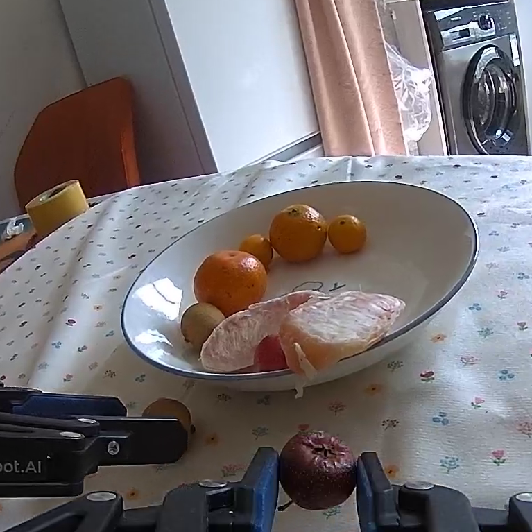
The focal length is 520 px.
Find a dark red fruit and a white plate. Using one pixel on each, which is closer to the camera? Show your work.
Dark red fruit: at (315, 462), depth ~ 12.6 cm
White plate: at (419, 253), depth ~ 30.3 cm
Comparison: 12.6 < 30.3
Answer: dark red fruit
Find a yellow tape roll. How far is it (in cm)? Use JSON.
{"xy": [64, 200], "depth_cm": 57.7}
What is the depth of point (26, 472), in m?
0.12
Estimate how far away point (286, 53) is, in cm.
110.5
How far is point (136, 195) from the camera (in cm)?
62.4
